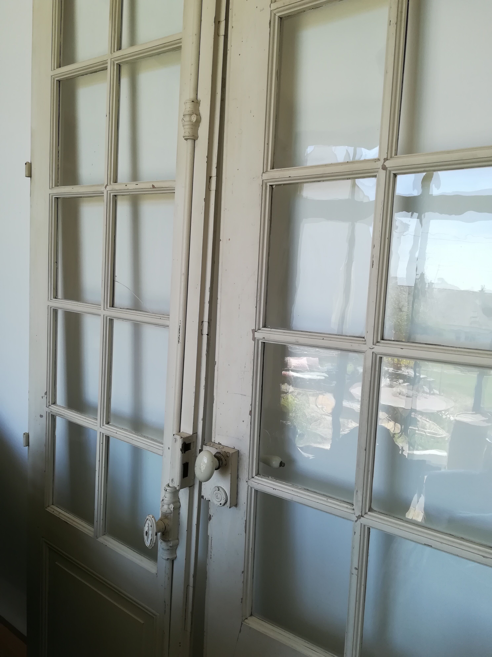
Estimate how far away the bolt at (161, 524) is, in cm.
108.9
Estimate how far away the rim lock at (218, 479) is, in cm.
99.0
